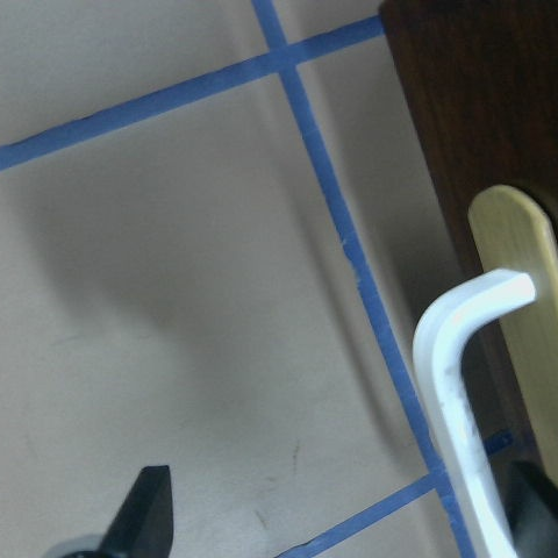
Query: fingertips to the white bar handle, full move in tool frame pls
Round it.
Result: 5 centimeters right, 5 centimeters up and 1 centimeter forward.
